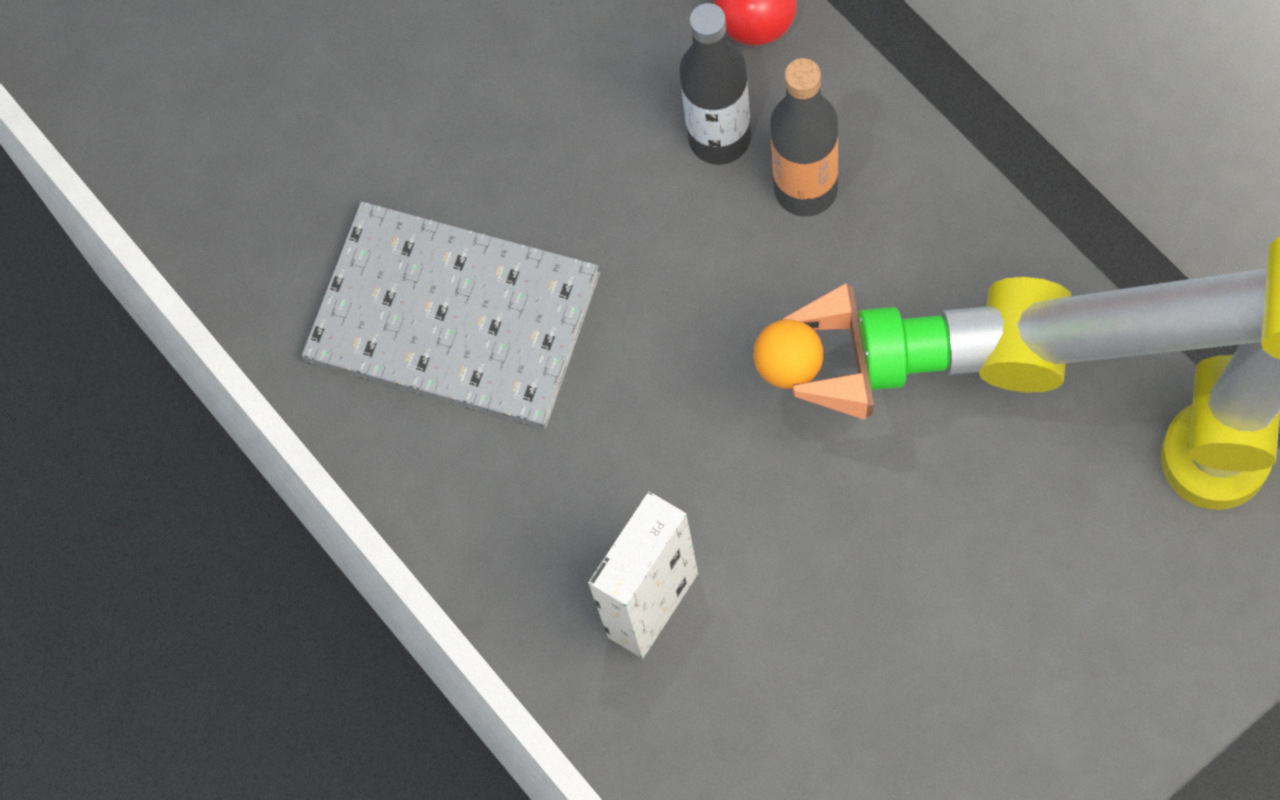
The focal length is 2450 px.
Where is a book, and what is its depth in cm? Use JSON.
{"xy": [452, 315], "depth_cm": 226.2}
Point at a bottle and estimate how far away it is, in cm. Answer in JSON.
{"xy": [804, 143], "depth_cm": 214.9}
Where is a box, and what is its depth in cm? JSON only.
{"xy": [645, 575], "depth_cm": 199.1}
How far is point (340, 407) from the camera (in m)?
2.259
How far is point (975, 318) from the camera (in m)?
2.089
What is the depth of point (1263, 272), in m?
1.837
